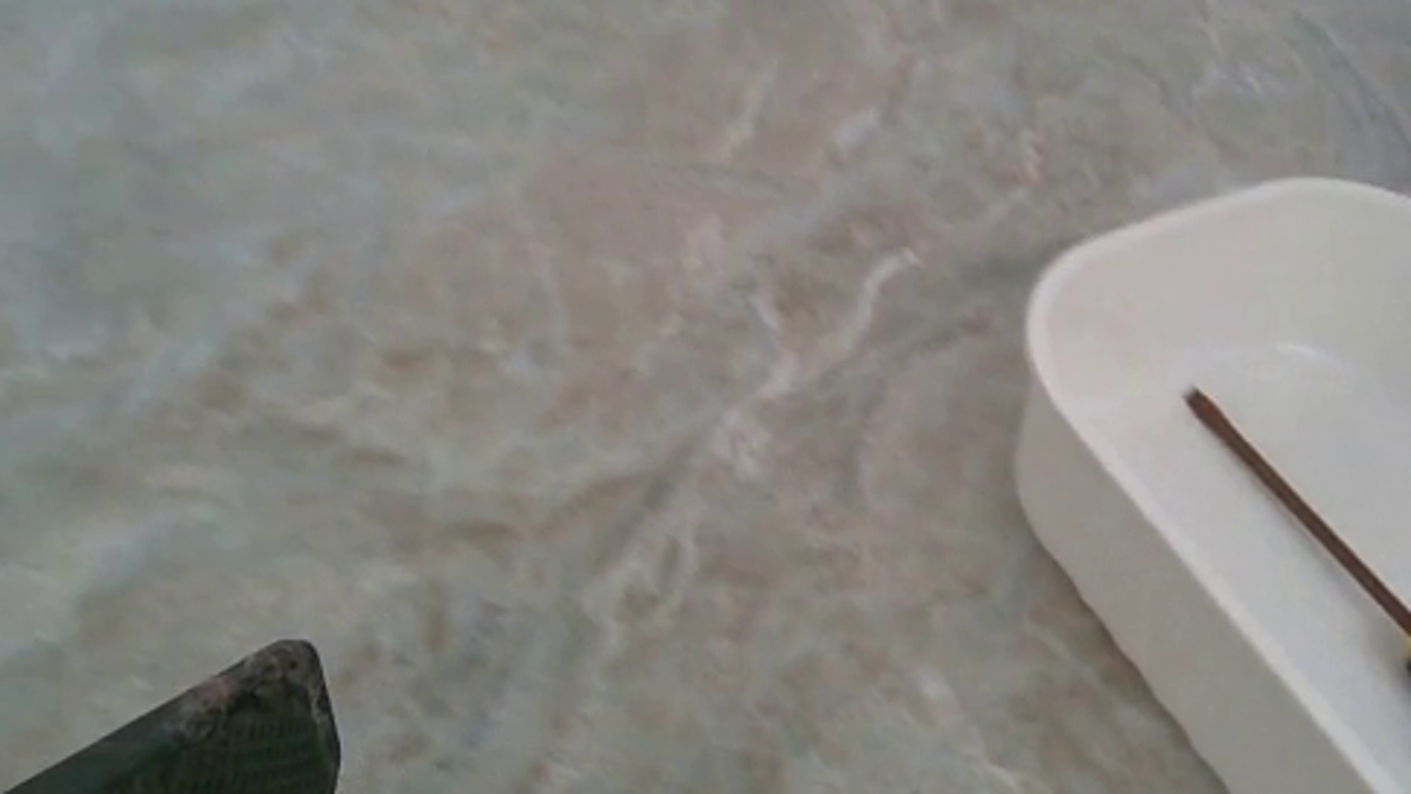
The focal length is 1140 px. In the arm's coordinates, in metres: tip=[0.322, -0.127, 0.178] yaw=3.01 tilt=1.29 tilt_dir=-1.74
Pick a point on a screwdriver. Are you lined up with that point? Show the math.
Screwdriver: pixel (1304, 522)
Where the gripper would land if lowered straight down: below the image
Gap right in the image ≈ 0.148 m
Gap up in the image ≈ 0.149 m
Image right, in the arm's axes = (cos(yaw), sin(yaw)) = (cos(3.01), sin(3.01)) = (-0.991, 0.131)
Image up, in the arm's axes = (-sin(yaw), cos(yaw)) = (-0.131, -0.991)
Move = gap right × image right + gap up × image up = 0.148 × (-0.991, 0.131) + 0.149 × (-0.131, -0.991) = (-0.166, -0.128) m
New position = tip + move = (0.322, -0.127) + (-0.166, -0.128) = (0.156, -0.255) m
Distance to move = √((-0.166)² + (-0.128)²) = 0.210 m
Lined up (within 0.02 m)? 0.210 ≥ 0.02, so no
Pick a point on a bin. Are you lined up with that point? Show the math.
Bin: pixel (1176, 548)
Where the gripper would land if lowered straight down: below the image
Gap right in the image ≈ 0.080 m
Gap up in the image ≈ 0.095 m
Image right, in the arm's axes = (cos(yaw), sin(yaw)) = (cos(3.01), sin(3.01)) = (-0.991, 0.131)
Image up, in the arm's axes = (-sin(yaw), cos(yaw)) = (-0.131, -0.991)
Move = gap right × image right + gap up × image up = 0.080 × (-0.991, 0.131) + 0.095 × (-0.131, -0.991) = (-0.092, -0.084) m
New position = tip + move = (0.322, -0.127) + (-0.092, -0.084) = (0.230, -0.211) m
Distance to move = √((-0.092)² + (-0.084)²) = 0.125 m
Lined up (within 0.02 m)? 0.125 ≥ 0.02, so no
